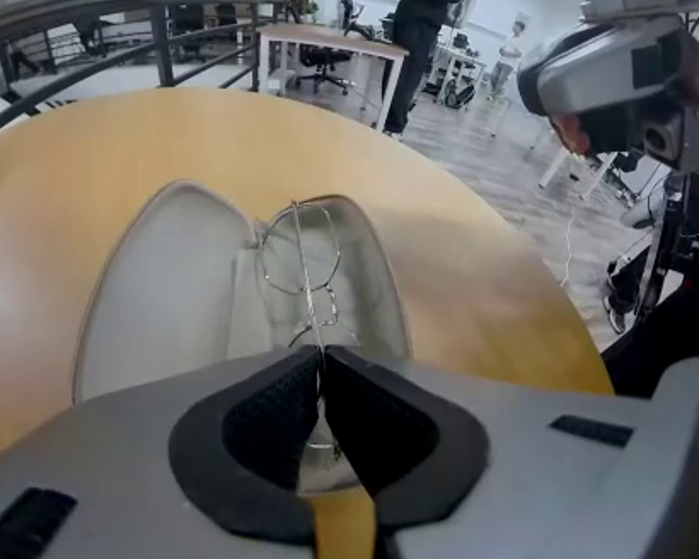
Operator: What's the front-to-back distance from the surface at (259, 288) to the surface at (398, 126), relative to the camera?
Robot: 1694 mm
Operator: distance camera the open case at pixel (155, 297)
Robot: 110 mm
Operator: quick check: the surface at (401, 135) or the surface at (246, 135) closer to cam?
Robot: the surface at (246, 135)
